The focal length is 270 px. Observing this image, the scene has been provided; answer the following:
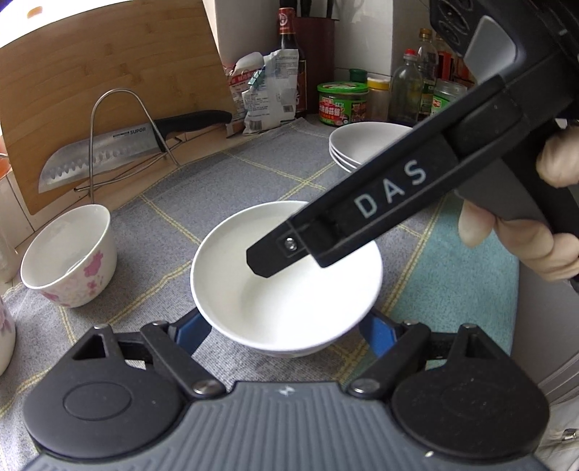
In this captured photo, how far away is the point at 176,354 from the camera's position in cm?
7.6

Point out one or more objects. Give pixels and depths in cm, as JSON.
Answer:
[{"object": "plain white bowl", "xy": [290, 308], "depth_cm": 16.6}, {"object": "bag", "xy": [268, 94], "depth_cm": 43.1}]

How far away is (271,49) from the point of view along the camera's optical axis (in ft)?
1.61

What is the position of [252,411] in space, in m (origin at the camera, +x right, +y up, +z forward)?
(-0.007, -0.035, 0.049)

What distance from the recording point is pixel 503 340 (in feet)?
0.51

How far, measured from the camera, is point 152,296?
0.667 ft

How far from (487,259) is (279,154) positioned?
12.20 inches

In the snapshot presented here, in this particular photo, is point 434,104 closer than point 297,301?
No

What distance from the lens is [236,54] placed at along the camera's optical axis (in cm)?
44.4

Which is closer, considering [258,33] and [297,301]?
[297,301]

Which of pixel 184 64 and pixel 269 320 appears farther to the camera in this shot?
pixel 184 64

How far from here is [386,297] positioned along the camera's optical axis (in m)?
0.20

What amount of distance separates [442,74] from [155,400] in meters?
0.76

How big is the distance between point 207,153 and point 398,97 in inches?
15.81

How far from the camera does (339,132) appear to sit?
0.34 metres

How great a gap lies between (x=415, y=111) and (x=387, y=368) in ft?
1.90

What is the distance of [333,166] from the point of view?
1.158 feet

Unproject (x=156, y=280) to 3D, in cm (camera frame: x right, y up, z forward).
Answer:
(-11.3, -3.1, 21.6)
